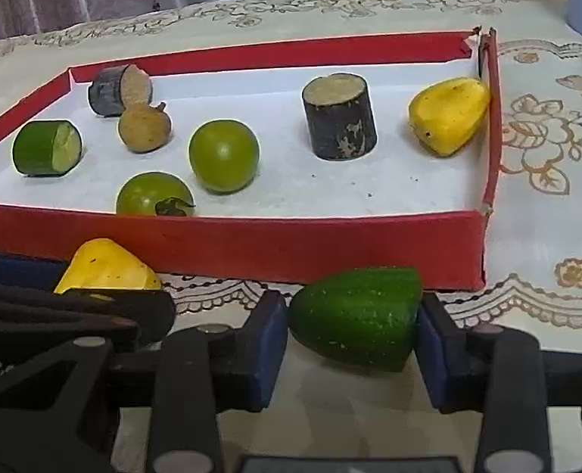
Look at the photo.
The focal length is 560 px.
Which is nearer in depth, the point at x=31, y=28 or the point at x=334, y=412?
The point at x=334, y=412 is closer.
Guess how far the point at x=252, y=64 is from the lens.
14.6 in from the camera.
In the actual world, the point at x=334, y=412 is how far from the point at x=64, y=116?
13.4 in or so.
